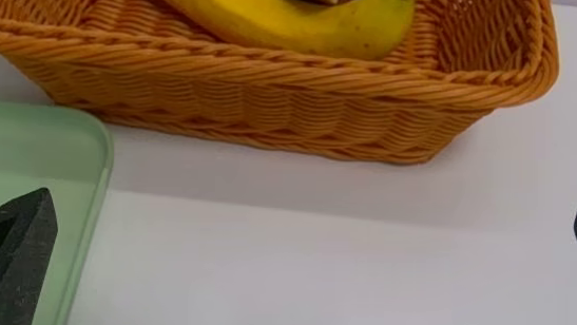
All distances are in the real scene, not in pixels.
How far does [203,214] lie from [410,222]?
0.110 metres

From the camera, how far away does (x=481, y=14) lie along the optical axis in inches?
15.99

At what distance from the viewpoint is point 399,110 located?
1.089 ft

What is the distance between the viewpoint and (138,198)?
1.185ft

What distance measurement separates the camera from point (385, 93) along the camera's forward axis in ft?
1.018

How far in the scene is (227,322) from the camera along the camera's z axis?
1.038 feet

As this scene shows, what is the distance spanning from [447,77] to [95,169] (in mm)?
188

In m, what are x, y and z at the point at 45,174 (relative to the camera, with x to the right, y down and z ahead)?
(-0.130, 0.007, 0.362)

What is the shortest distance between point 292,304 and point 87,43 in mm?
152

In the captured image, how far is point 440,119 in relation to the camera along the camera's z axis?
340mm

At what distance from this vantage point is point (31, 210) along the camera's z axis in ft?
0.360

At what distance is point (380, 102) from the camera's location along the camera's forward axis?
1.066 feet

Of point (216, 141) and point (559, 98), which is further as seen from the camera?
point (559, 98)

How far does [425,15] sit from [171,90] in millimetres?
196

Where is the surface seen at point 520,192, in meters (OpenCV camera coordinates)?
(0.129, 0.018, 0.390)

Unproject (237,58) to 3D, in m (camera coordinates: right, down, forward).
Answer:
(-0.023, -0.045, 0.308)

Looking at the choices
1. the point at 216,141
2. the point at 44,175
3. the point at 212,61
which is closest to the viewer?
the point at 212,61

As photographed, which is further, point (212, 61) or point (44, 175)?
point (44, 175)

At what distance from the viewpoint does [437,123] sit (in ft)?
1.141

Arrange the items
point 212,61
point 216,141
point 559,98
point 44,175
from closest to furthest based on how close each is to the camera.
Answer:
point 212,61 < point 44,175 < point 216,141 < point 559,98

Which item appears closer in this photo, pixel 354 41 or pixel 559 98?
pixel 354 41

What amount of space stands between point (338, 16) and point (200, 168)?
0.110 metres

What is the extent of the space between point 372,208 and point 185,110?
0.371ft
